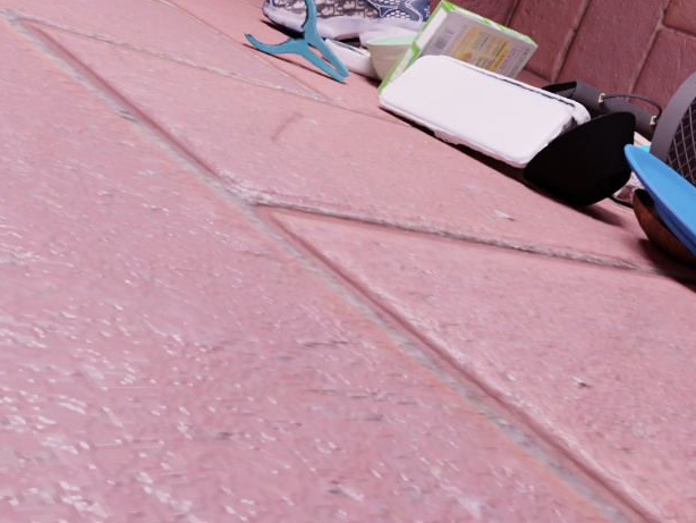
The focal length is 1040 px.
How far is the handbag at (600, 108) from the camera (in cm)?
155.0
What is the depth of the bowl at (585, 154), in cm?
100.8
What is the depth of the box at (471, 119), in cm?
110.9
